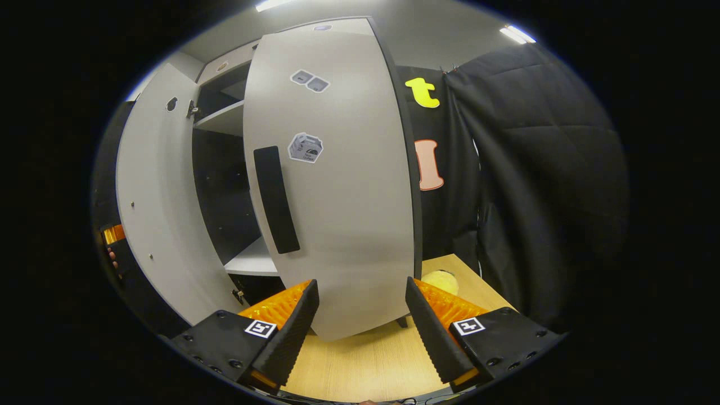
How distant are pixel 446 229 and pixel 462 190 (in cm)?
27.4

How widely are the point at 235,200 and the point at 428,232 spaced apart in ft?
3.106

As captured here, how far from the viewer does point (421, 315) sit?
93 mm

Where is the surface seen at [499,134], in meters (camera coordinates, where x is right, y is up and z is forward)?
(0.688, 0.410, 0.627)

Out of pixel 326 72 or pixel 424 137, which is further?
pixel 424 137

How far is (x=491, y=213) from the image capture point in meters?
0.824

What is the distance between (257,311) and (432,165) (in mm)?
999

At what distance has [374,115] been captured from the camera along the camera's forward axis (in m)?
0.229

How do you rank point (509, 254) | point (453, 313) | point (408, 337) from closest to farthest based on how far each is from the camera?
point (453, 313)
point (408, 337)
point (509, 254)

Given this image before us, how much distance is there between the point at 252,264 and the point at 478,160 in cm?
118.3

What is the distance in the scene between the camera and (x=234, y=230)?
48.1 cm

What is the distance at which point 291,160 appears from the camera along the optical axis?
0.198m

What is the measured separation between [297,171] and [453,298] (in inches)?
8.34

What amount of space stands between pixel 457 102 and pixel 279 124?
3.949 feet

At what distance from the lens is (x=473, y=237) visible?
90.0 cm

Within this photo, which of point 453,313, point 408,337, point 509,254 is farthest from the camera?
point 509,254

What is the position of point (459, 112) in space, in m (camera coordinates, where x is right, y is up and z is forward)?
(0.632, 0.690, 0.880)

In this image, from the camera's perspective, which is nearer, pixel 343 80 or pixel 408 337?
pixel 343 80

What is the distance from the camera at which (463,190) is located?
925 mm

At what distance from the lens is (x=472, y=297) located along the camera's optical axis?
0.494 meters

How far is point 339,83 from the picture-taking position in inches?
7.87

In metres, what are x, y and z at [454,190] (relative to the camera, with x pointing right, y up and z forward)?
(0.545, 0.109, 0.950)

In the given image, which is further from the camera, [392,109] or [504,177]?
[504,177]
